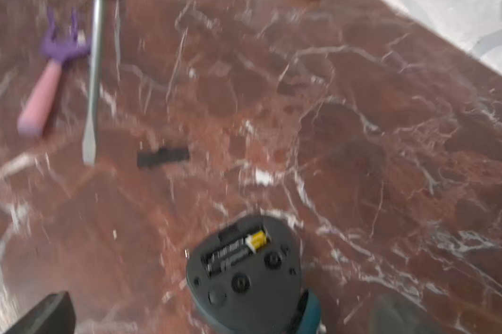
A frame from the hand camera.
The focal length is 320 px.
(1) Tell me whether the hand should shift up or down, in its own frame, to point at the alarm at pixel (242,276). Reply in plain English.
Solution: You'd move down.
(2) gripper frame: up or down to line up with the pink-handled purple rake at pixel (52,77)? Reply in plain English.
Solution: Shift down.
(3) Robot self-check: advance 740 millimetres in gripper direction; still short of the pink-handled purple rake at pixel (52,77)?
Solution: No
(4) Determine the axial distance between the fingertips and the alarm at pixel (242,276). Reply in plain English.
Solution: 101 millimetres along the approach axis.
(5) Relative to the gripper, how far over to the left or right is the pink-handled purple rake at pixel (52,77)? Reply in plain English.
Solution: It comes to 216 millimetres to the left.
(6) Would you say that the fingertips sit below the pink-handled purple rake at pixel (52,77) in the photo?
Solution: Yes.
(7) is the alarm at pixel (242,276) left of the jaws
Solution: No
